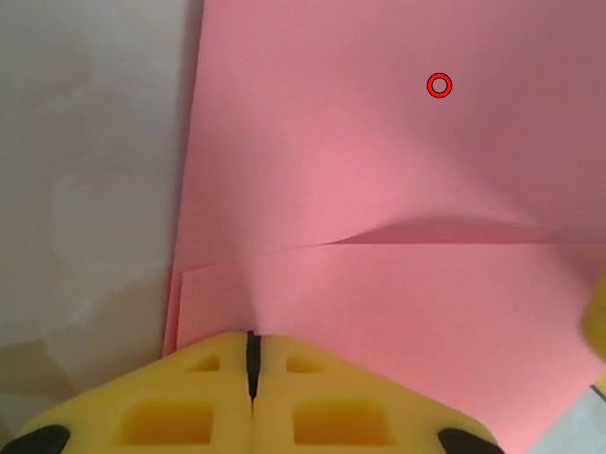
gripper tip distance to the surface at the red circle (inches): 2
